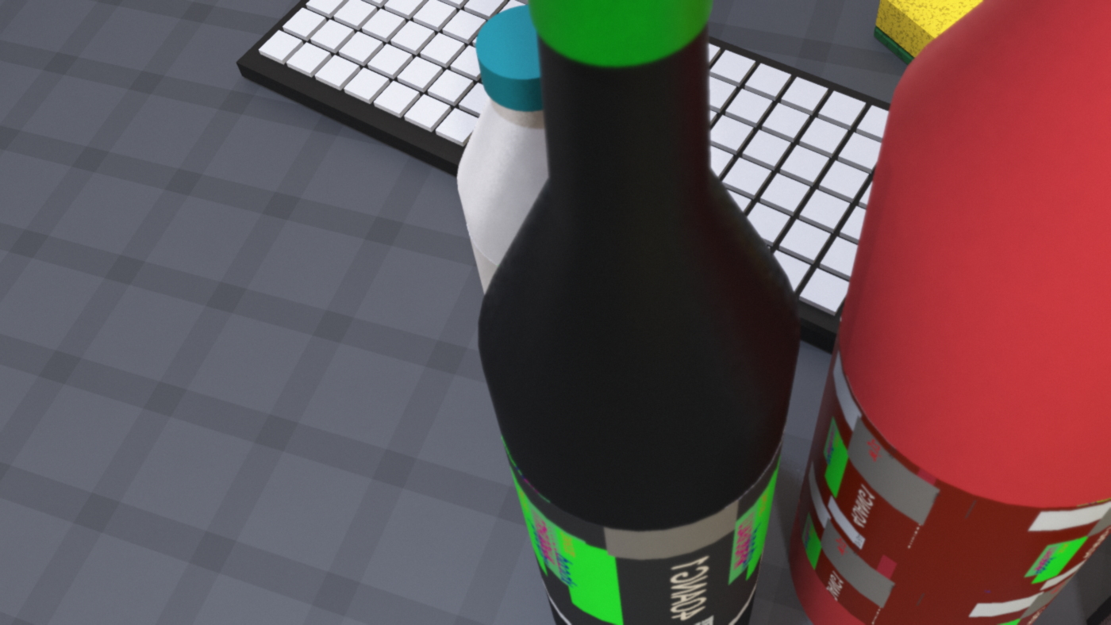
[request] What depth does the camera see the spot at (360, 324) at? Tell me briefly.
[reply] Around 49.7 cm.
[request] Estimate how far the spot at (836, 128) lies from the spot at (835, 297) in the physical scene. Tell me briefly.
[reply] approx 9.3 cm
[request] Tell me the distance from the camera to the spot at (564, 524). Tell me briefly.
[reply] Maybe 28.7 cm.
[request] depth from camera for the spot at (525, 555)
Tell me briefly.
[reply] About 43.2 cm.
